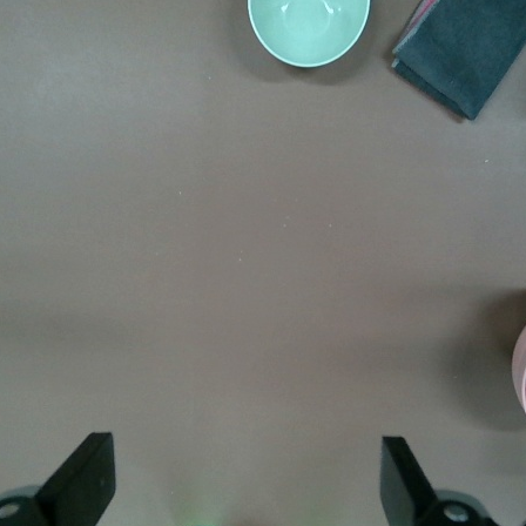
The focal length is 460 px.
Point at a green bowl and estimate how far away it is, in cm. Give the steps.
Pixel: (305, 32)
Endpoints: (256, 32), (361, 32)
Apparent span = 361 - 256 = 105 px
Actual span ≈ 10.8 cm
Depth = focal length · actual span / apparent span = 460 · 10.8 / 105 = 47.3 cm
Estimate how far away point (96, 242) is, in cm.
56.7
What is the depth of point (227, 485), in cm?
65.2
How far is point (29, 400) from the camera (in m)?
0.625
